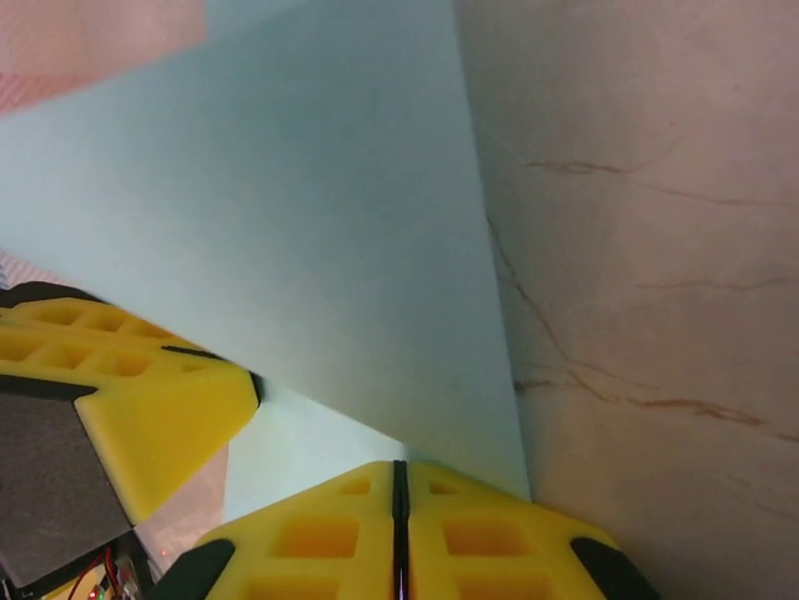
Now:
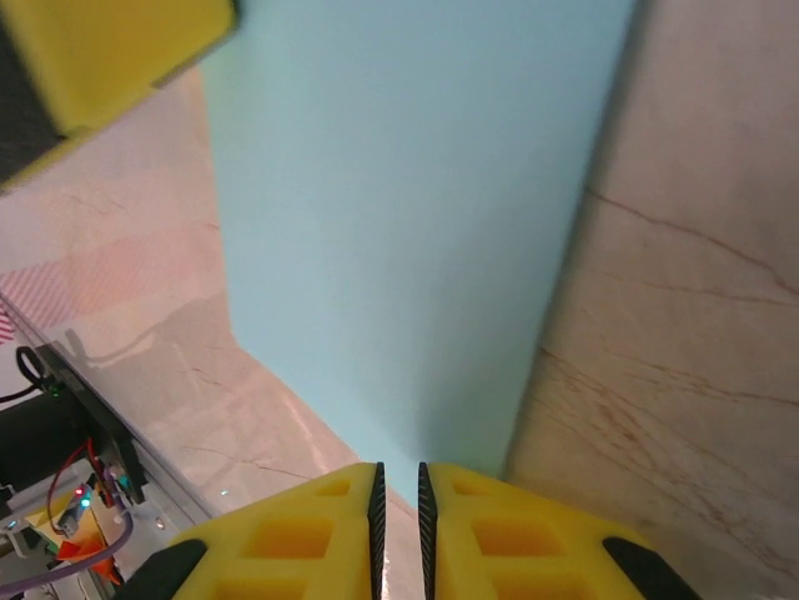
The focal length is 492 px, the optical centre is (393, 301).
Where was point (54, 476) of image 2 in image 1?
[74, 582]
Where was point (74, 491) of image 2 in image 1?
[88, 594]
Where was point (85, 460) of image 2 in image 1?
[102, 566]
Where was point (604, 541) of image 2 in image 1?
on the gripper
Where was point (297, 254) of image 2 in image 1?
hidden
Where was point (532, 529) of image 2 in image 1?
on the gripper
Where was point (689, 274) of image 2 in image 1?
out of view
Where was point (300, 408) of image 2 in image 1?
out of view
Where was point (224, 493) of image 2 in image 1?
out of view
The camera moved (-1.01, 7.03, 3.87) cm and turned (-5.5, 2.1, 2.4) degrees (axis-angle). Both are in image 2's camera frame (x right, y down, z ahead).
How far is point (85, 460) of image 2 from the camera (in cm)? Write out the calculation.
In image 1: (102, 566)
Lens distortion: small
Without the rotation = (102, 566) rotated by (5.5, -2.1, -2.4) degrees = (102, 525)
Parallax in y = 525 - 460 = 65 px
Pixels from centre = 525 - 301 = 224 px
Depth = (focal length * move down - pixels from centre * move ahead) / parallax = (492 * 7.03 - 224 * 3.87) / 65 = (3458.76 - 866.88) / 65 = 2591.88 / 65 = 39.9 cm
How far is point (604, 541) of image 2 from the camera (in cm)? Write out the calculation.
In image 1: it moves with the camera, so can't triangulate
Depth by eye ~ 6.1 cm
